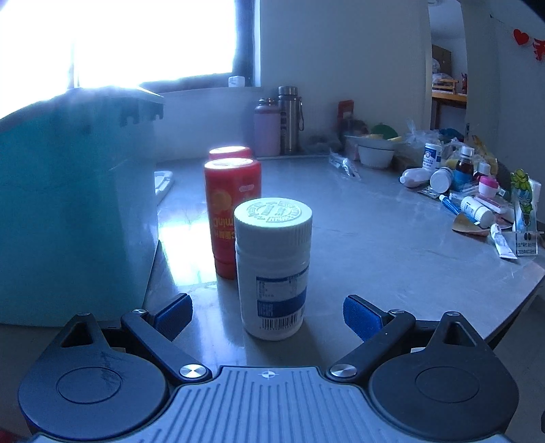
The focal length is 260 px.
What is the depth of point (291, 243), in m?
0.14
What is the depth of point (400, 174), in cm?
63.0
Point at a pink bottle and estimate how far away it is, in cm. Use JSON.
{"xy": [267, 111], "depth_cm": 71.9}
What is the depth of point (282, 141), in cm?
81.0
